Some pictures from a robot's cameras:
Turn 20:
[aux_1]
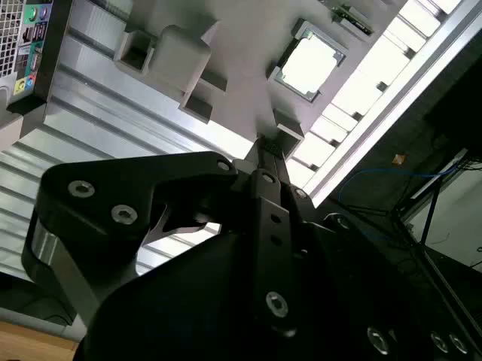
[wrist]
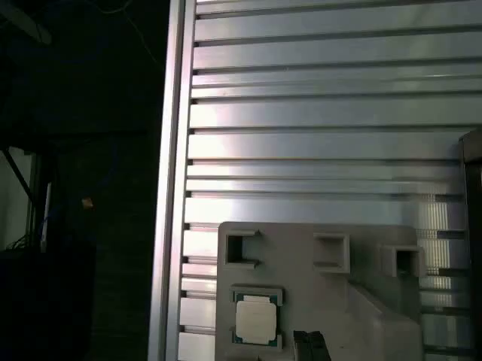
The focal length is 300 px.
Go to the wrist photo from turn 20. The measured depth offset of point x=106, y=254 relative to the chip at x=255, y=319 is 35 in.
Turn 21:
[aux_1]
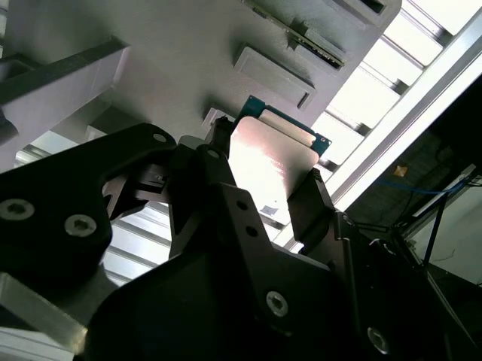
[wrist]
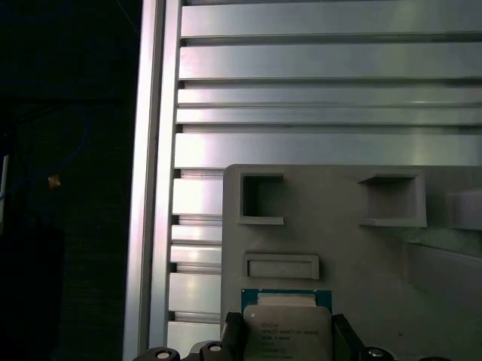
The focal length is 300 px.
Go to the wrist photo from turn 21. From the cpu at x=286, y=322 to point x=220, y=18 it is 10 in.
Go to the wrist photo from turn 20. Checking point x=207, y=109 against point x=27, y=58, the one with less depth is point x=207, y=109.
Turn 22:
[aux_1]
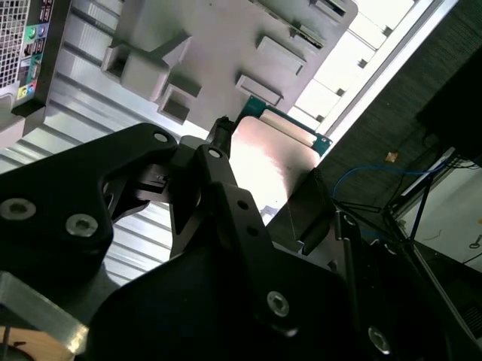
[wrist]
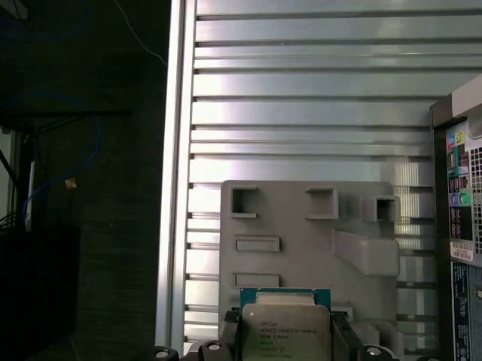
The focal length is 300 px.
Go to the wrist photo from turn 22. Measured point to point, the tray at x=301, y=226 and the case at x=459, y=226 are 7 in apart.
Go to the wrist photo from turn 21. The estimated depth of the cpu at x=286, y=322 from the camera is 5 in.
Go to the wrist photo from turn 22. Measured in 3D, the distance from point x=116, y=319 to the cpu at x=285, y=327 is 51 in.
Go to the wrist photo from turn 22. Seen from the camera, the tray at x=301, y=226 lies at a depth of 15 in.
